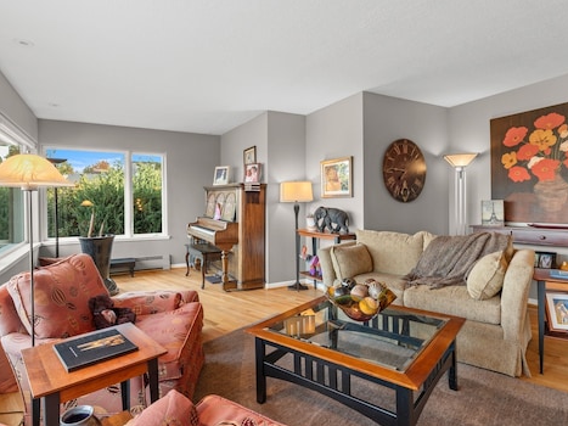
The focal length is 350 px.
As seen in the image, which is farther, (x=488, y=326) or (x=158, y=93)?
(x=158, y=93)

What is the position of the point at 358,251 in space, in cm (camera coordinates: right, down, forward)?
(75, 39, 357)

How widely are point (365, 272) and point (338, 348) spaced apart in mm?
1793

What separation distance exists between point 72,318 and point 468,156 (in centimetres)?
447

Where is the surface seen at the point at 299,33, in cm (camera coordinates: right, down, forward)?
(12, -138, 267)

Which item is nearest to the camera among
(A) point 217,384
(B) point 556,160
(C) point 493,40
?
(A) point 217,384

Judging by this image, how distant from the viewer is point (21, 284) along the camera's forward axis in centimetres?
177

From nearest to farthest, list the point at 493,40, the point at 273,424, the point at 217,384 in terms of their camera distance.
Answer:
the point at 273,424 < the point at 217,384 < the point at 493,40

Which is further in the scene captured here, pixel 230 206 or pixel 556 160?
pixel 230 206

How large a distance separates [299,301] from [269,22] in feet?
10.0

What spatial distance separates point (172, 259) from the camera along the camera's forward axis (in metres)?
6.24

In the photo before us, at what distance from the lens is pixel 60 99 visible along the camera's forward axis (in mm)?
4184

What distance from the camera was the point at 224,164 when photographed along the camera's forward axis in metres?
6.43

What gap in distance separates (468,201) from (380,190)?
51.8 inches

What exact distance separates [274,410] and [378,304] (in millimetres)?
872

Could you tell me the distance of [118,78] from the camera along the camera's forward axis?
3.54m

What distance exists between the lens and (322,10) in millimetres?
2370

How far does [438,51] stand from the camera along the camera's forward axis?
3.09 metres

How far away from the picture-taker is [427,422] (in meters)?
1.92

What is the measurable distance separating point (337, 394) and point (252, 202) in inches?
129

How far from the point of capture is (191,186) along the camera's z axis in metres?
6.37

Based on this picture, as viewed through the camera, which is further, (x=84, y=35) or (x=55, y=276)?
(x=84, y=35)

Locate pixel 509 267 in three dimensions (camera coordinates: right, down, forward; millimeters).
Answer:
(1586, 382, 2526)
